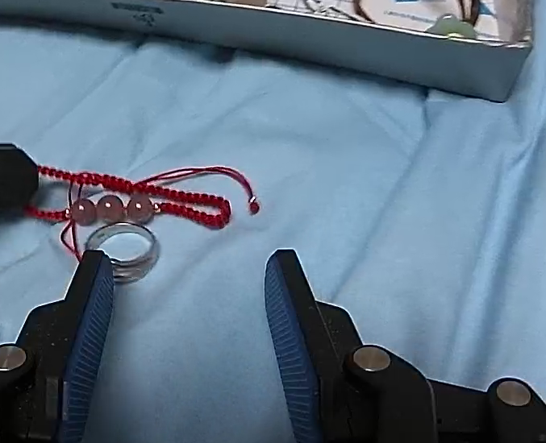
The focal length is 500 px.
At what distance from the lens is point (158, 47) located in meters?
0.20

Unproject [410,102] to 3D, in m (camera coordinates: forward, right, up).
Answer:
(0.188, 0.055, 0.045)

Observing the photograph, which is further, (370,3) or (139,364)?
(370,3)

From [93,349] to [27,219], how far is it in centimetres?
6.3

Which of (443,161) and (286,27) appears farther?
(286,27)

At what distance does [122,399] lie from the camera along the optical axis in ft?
0.36

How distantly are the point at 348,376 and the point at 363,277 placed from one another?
4.2 centimetres

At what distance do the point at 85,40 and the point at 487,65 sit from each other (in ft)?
0.58

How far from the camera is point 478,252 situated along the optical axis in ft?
0.39

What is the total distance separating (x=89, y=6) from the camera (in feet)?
0.63

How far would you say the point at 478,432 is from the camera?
0.236 ft

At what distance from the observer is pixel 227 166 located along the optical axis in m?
0.16

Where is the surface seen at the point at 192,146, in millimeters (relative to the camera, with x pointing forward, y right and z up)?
(168, -28, 26)

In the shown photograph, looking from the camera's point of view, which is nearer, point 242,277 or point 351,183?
point 242,277

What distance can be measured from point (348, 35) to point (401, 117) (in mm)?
37

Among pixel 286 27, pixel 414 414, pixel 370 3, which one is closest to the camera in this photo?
pixel 414 414

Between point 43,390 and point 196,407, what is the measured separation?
45 millimetres

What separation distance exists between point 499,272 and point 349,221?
0.147ft

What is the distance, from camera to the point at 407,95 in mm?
191

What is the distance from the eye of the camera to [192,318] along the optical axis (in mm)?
121

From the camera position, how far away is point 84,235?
0.14 metres

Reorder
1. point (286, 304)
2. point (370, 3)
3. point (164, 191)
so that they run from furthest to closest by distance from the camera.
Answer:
point (370, 3)
point (164, 191)
point (286, 304)

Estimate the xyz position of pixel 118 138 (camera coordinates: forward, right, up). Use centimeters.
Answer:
(17.1, -5.5, 2.9)
